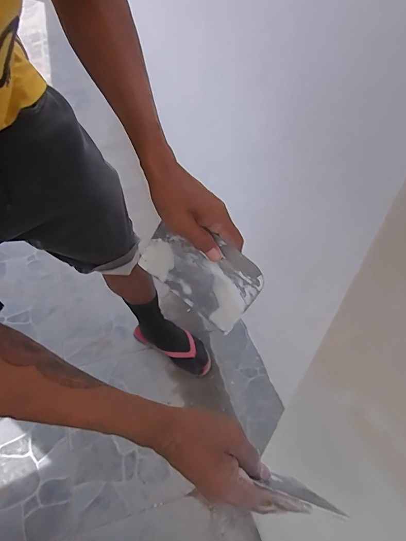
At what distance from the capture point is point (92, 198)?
0.56 metres

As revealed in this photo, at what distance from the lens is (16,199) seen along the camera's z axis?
49.1 cm

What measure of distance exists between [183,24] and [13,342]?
528mm

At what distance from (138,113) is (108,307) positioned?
0.79m

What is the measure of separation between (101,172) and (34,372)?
13.93 inches

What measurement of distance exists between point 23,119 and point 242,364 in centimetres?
75.4

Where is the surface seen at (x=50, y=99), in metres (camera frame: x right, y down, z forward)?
(-0.221, -0.247, 0.524)

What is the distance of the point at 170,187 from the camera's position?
382 millimetres

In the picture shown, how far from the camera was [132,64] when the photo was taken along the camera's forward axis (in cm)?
37.8

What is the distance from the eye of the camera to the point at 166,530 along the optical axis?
2.442 feet

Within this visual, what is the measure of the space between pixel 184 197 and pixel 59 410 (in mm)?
239

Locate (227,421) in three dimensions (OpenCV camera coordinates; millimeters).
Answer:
(23, 143, 343)

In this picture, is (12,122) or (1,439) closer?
(12,122)

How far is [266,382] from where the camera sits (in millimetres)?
946

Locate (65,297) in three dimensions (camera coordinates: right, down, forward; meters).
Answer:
(-0.435, 0.084, 1.145)

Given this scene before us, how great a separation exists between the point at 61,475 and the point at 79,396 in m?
0.63

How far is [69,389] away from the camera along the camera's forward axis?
0.33m

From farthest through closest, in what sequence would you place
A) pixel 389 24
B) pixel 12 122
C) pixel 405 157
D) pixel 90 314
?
pixel 90 314
pixel 12 122
pixel 405 157
pixel 389 24

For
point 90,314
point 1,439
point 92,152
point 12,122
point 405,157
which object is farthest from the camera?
point 90,314

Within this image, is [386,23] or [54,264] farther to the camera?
[54,264]

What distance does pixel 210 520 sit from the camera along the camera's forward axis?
75.7 centimetres

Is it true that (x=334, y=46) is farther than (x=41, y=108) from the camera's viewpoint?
No

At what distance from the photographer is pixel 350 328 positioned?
0.31 m
